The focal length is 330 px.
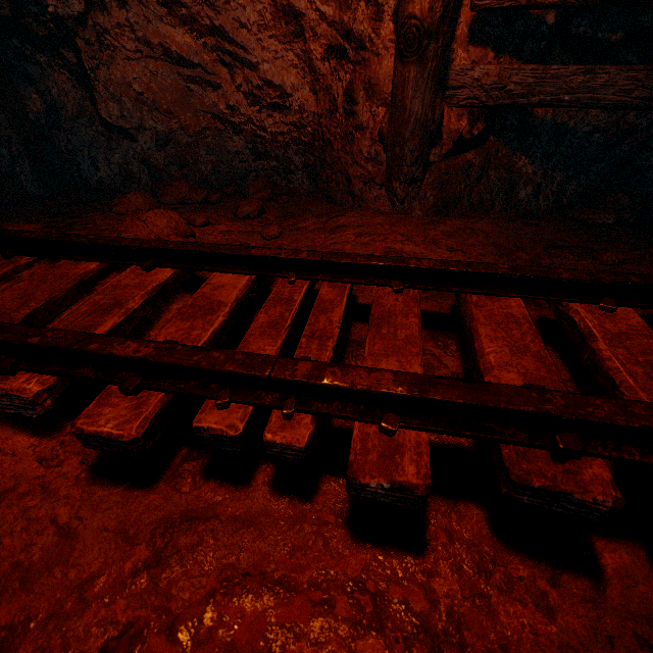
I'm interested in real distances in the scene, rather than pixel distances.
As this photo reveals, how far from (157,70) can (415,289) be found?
3.38 meters

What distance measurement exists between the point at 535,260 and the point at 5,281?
3.12m

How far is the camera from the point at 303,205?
10.2ft

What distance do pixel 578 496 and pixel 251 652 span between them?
0.79 meters

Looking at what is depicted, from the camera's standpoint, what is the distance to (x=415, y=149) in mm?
2428

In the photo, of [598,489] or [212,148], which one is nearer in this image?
[598,489]

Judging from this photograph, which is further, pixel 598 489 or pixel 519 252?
pixel 519 252

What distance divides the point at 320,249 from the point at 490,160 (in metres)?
1.73

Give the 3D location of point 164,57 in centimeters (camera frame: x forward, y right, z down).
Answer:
(298, -148, -246)

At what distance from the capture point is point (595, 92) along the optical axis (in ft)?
7.45

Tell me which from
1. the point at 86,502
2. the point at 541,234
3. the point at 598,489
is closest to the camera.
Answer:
the point at 598,489

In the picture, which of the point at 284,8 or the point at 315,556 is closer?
the point at 315,556

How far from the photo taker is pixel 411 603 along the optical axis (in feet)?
2.58

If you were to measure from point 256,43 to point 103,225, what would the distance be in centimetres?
207

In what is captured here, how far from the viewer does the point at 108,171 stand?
11.2 ft

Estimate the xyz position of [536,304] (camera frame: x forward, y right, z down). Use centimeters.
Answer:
(186, 120, -13)

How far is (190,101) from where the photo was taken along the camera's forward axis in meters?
3.16

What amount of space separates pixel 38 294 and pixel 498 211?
331 centimetres

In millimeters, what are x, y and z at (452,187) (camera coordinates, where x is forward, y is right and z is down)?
(2697, 1041, -1151)

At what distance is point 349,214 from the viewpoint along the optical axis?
8.68 ft

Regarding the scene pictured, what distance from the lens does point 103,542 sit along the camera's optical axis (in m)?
0.87

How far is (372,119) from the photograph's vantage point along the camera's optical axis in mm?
2574

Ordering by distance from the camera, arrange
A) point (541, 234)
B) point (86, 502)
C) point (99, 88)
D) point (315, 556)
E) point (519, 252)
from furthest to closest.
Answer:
point (99, 88)
point (541, 234)
point (519, 252)
point (86, 502)
point (315, 556)
